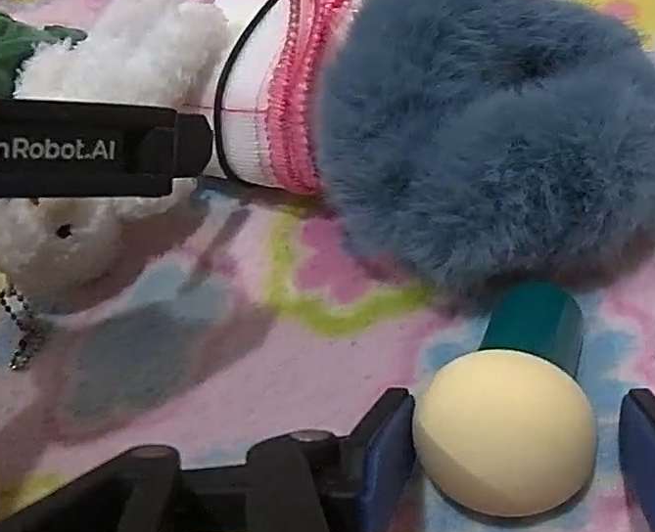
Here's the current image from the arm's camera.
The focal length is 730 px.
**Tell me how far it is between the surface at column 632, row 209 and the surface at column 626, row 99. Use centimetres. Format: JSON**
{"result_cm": 2.9}

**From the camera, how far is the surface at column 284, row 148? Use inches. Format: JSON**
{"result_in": 8.8}

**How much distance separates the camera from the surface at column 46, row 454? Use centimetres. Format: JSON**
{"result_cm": 20.0}

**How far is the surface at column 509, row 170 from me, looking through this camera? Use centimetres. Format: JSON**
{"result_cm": 17.0}

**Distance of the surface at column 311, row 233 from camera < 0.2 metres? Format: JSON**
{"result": false}

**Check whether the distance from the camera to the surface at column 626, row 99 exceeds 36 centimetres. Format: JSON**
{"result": false}

